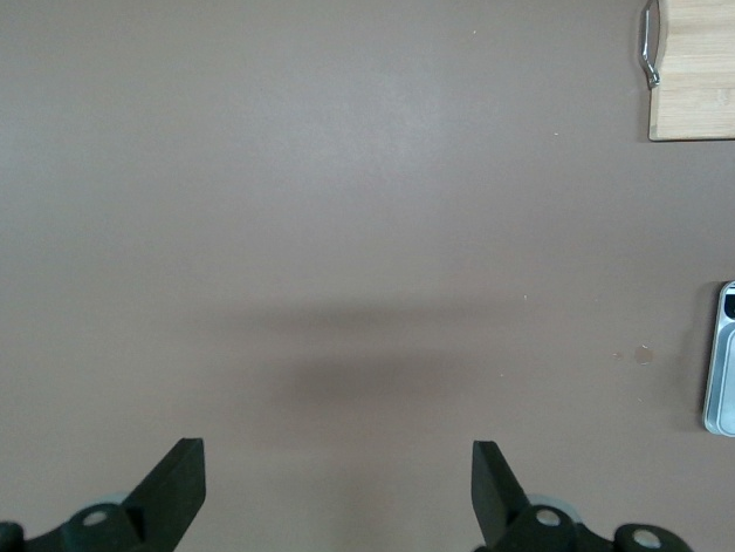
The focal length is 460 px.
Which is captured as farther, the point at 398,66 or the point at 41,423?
the point at 41,423

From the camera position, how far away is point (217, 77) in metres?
0.534

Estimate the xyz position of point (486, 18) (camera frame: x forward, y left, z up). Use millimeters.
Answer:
(523, -138, 299)

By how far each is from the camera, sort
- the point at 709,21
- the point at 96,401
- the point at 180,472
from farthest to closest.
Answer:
the point at 96,401
the point at 709,21
the point at 180,472

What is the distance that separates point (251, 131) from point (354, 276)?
21.3cm

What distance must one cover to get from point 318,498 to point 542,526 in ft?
1.915

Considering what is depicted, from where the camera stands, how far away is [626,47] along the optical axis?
1.732ft

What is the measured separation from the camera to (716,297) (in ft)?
1.876

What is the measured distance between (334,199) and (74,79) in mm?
337

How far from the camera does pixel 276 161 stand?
0.549 meters

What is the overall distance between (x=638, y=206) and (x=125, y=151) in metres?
0.631

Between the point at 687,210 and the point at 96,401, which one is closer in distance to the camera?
the point at 687,210

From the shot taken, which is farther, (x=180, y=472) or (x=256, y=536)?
(x=256, y=536)

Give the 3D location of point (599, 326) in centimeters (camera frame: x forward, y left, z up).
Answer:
(57.9, -29.9, -6.5)

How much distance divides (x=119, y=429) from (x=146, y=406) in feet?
0.170

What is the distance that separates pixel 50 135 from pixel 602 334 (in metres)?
0.728

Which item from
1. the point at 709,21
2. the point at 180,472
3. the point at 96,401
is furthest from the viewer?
the point at 96,401

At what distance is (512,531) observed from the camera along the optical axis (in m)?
0.102

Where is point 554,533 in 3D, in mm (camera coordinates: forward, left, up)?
(98, -41, -56)

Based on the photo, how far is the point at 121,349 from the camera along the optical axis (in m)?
0.585

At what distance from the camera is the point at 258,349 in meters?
0.585

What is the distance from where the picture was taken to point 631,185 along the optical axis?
55.2 centimetres

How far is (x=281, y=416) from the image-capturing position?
59.9 centimetres
